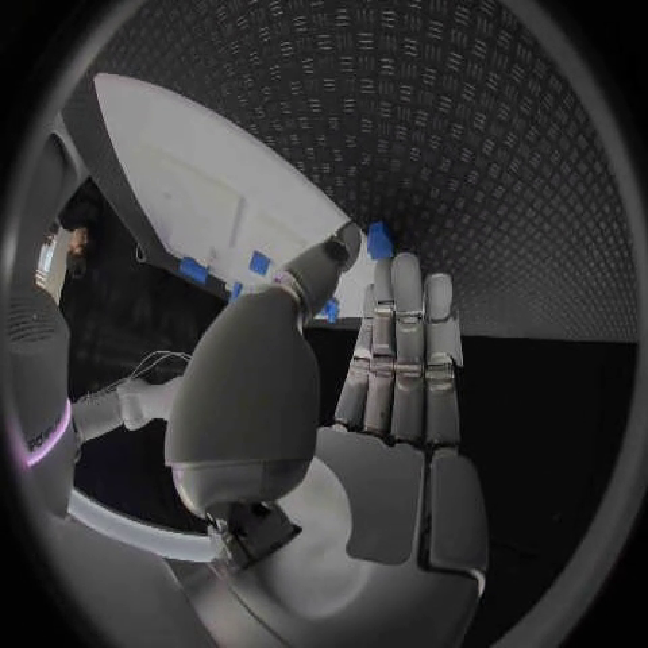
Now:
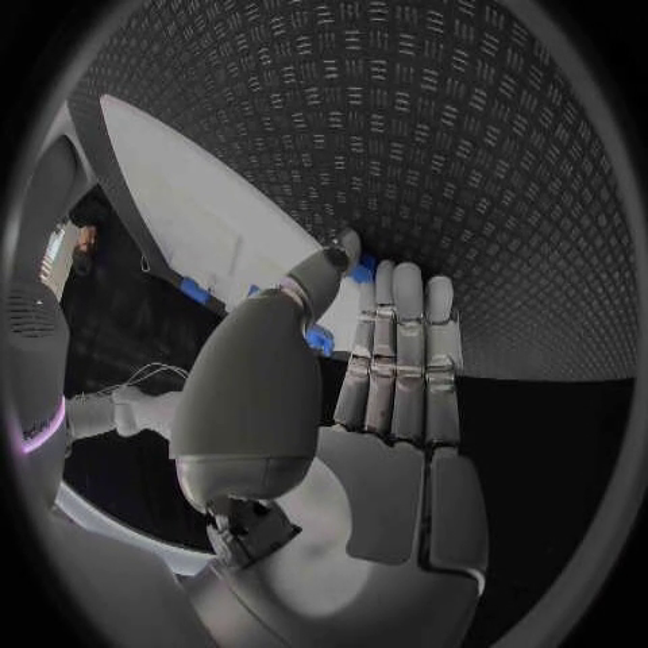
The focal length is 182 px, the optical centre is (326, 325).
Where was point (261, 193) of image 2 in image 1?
[266, 147]
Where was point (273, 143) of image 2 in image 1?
[281, 92]
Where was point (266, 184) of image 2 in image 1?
[272, 135]
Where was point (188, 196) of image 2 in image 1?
[187, 162]
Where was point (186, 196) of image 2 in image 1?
[185, 162]
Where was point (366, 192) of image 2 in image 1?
[376, 135]
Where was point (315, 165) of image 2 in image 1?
[324, 110]
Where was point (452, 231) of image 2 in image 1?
[462, 174]
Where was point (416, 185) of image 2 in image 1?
[426, 127]
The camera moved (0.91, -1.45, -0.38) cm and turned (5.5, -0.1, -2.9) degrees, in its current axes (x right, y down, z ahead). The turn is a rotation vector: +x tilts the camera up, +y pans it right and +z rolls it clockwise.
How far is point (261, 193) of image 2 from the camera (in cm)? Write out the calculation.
Same point in image 1: (266, 147)
Lens distortion: too large to triangulate
Depth by eye ≈ 10.4 cm
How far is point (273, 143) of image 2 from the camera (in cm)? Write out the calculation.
Same point in image 1: (281, 92)
Lens distortion: too large to triangulate
Depth by eye ≈ 7.4 cm
